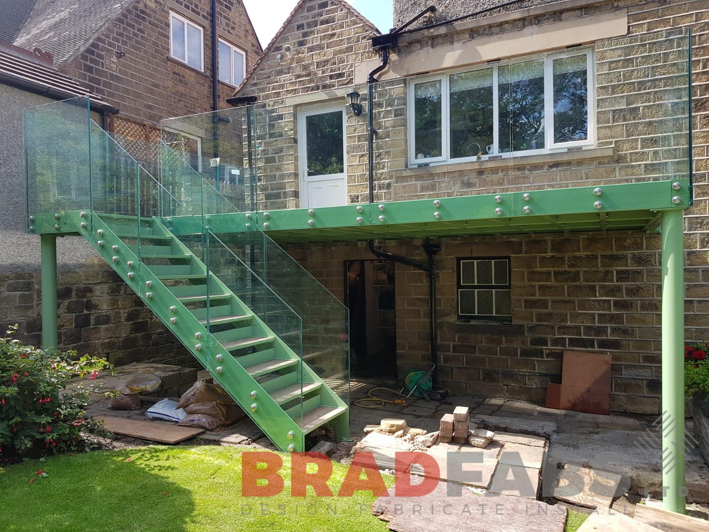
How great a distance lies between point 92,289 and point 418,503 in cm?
720

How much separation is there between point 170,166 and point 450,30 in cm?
485

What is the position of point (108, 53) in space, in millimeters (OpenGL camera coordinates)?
(-5240, 4531, -11211)

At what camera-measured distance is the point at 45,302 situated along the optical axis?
7.54m

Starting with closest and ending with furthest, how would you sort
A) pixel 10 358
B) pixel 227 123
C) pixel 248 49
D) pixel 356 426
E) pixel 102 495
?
pixel 102 495 → pixel 10 358 → pixel 356 426 → pixel 227 123 → pixel 248 49

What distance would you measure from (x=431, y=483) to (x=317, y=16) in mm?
8223

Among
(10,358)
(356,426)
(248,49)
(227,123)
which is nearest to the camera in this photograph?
(10,358)

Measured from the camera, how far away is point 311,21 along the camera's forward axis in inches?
381

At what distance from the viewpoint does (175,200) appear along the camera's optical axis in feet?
25.6

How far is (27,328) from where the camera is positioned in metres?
8.02

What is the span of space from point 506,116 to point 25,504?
6.05m

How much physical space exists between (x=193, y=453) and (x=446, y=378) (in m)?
4.56

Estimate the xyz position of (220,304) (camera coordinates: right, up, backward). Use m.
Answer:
(-1.72, -0.49, -6.75)

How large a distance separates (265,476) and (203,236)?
3.41 m

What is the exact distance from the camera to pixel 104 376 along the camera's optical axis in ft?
27.2

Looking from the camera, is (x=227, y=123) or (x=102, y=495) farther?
(x=227, y=123)

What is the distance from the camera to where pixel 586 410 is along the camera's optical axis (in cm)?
755

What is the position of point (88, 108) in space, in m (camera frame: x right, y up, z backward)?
(-3.70, 2.19, -7.30)

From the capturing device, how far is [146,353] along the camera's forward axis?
10.2m

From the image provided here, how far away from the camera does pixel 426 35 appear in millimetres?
8453

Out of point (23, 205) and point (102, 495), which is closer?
point (102, 495)

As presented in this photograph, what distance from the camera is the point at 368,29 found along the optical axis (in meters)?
9.12

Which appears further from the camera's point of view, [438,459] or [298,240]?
[298,240]
